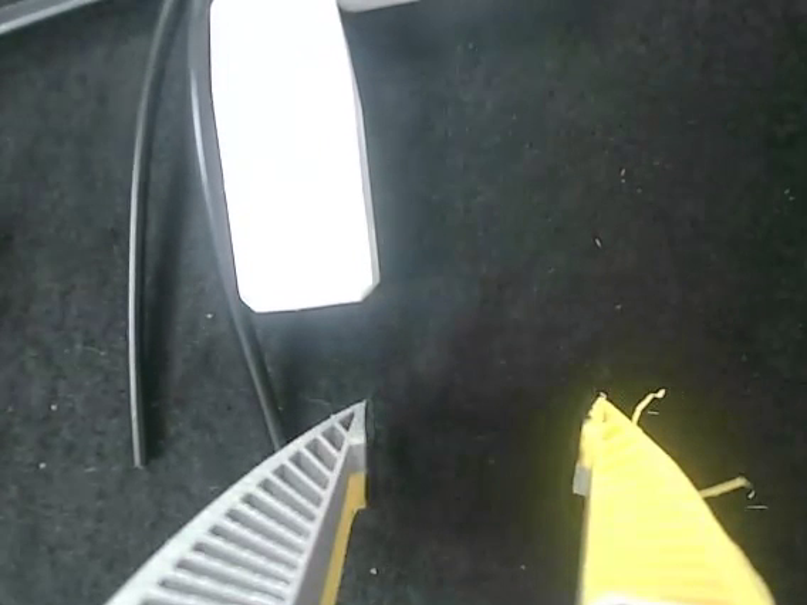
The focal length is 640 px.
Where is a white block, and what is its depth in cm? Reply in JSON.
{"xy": [291, 158], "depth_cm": 9.9}
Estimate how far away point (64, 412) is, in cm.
13.3
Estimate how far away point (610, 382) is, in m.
0.132
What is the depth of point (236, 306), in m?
0.128
